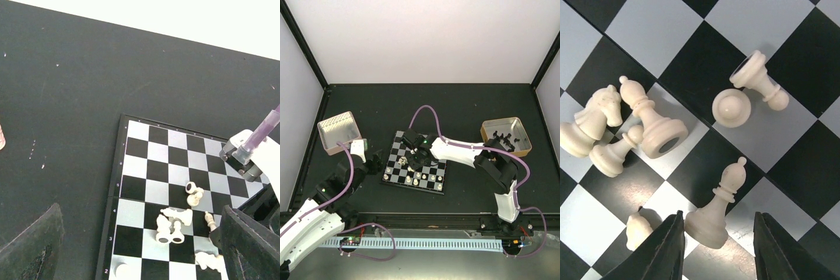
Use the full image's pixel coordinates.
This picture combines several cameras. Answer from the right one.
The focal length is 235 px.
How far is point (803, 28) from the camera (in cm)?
9.3
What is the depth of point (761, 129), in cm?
10.0
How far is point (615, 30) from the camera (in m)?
0.10
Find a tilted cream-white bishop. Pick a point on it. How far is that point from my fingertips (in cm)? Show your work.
Where the fingertips would meet: at (718, 225), depth ≈ 9.6 cm
Tilted cream-white bishop: at (720, 206), depth ≈ 9.7 cm
Ahead = object depth - fingertip depth = 9.7 - 9.6 = 0.1 cm
Right of the fingertips ≈ 0.1 cm
Down from the fingertips ≈ -0.7 cm
Total distance = √(ahead² + right² + down²) = √(0.1² + 0.1² + (-0.7)²) = 0.7 cm
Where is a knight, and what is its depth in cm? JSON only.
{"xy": [585, 125], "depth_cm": 9.7}
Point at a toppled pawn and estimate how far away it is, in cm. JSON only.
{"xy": [762, 78], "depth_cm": 8.7}
